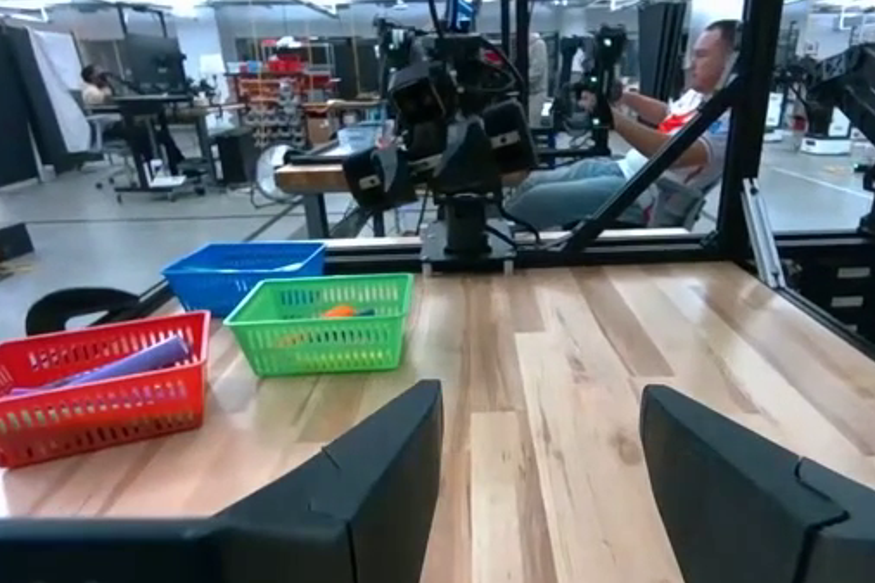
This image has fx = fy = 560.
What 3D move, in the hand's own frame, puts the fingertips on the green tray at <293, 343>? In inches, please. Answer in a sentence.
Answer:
Go 7.4 inches left, 5.0 inches down and 13.3 inches forward.
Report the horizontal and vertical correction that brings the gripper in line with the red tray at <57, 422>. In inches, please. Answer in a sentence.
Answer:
Shift it 12.2 inches left and 5.5 inches down.
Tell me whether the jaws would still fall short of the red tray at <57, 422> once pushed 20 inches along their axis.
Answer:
nope
